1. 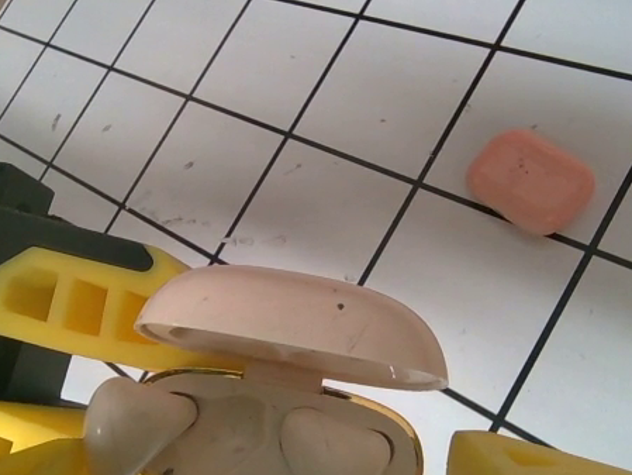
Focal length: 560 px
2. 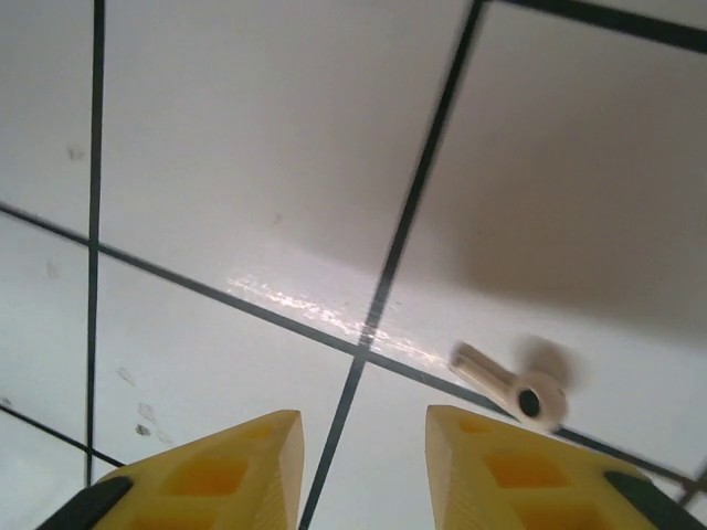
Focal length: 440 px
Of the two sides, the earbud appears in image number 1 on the left.
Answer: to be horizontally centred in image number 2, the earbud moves left.
